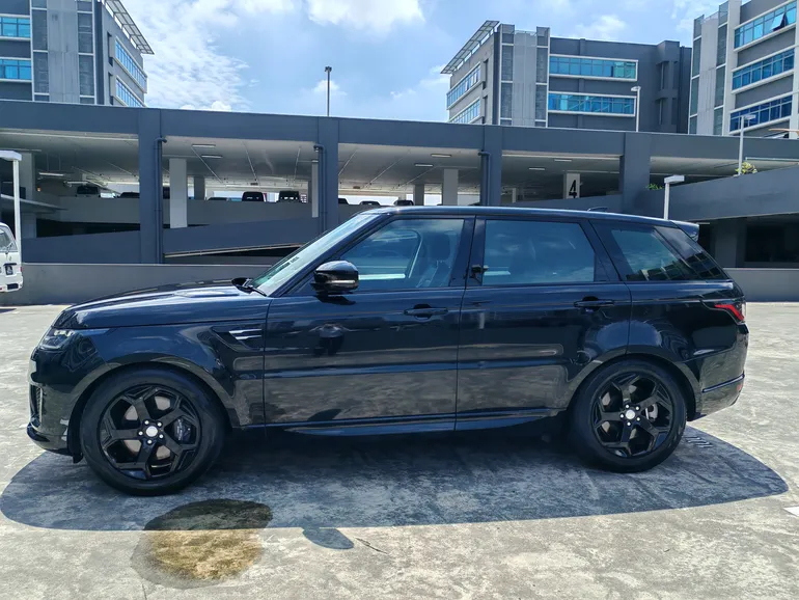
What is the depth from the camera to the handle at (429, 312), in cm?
372.4
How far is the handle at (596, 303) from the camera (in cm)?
388.4
